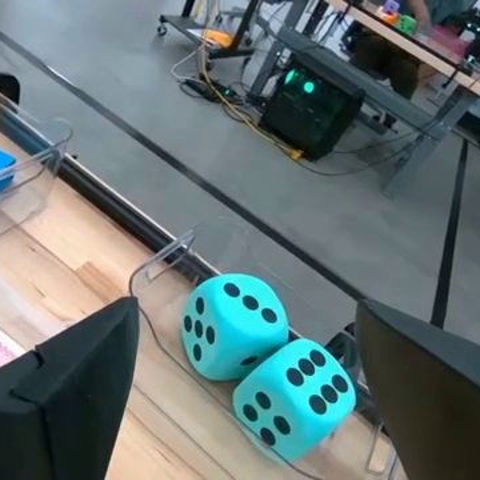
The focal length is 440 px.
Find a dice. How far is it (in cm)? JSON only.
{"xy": [232, 319], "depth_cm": 39.7}
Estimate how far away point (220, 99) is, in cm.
298.7
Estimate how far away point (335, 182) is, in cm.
284.2
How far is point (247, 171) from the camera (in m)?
2.51
